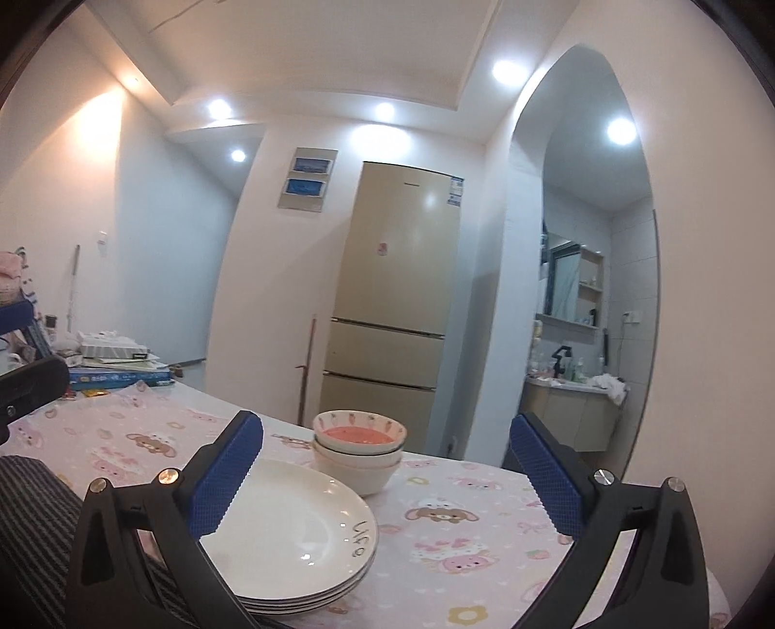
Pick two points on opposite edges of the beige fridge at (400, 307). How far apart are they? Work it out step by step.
Actual span ≈ 51.9 cm
Edges: (335, 295), (448, 316)
Apparent span = sqrt((448 - 335)^2 + (316 - 295)^2) = 115 px
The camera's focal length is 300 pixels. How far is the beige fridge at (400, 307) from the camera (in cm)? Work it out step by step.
Depth = focal length * actual span / apparent span = 300 * 51.9 / 115 = 135.4 cm
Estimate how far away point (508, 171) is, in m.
1.434
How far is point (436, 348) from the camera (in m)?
1.333
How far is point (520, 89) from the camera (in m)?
1.192
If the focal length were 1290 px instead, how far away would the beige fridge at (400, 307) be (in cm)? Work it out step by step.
Depth = focal length * actual span / apparent span = 1290 * 51.9 / 115 = 582.2 cm
